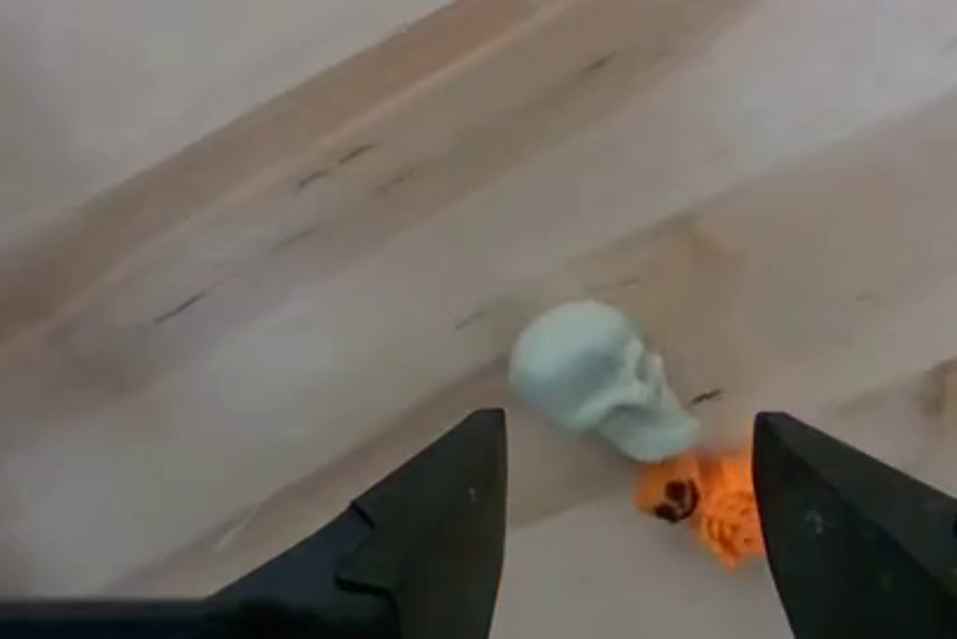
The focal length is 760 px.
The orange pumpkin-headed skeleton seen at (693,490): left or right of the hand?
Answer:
right
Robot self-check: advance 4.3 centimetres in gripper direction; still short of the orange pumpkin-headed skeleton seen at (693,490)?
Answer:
No
